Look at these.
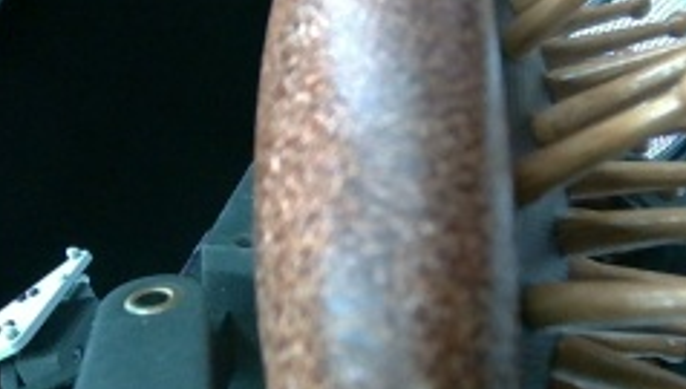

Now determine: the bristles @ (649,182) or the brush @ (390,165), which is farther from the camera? bristles
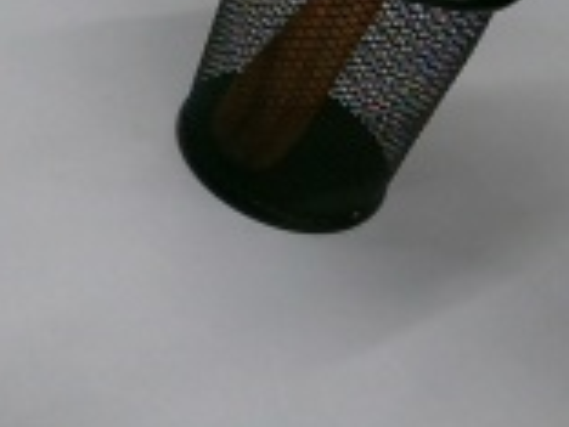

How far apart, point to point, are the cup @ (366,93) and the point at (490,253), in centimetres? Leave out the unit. 10.0
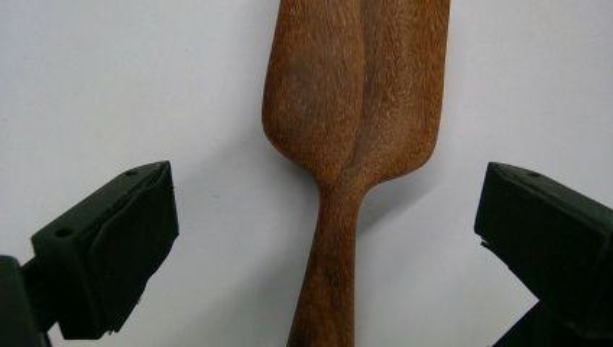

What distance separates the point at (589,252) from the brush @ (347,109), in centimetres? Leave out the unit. 9.5
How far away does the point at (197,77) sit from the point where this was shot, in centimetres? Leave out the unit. 18.0
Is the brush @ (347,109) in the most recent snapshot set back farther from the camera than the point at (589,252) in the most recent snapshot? yes
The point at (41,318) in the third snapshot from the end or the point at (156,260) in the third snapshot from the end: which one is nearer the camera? point at (41,318) in the third snapshot from the end
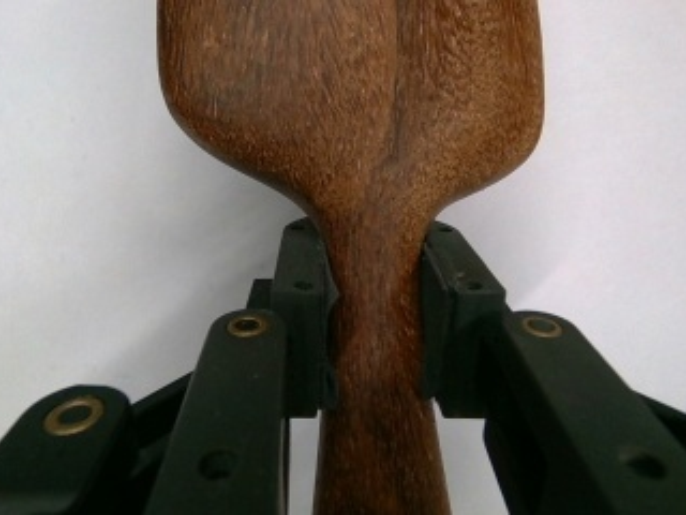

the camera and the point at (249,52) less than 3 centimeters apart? no
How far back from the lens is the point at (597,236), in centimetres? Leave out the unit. 16.5
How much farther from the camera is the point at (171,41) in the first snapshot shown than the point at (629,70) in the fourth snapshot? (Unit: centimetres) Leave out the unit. 108.0
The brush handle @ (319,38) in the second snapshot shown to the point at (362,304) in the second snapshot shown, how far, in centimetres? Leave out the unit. 8.9
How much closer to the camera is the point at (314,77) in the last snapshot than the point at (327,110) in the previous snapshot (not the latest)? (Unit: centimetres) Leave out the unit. 5.9
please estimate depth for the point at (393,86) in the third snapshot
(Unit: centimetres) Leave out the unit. 13.9
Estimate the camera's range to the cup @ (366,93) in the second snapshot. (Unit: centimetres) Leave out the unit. 23.9
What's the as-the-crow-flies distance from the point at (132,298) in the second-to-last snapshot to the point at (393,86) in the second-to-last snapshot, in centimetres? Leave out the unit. 12.4
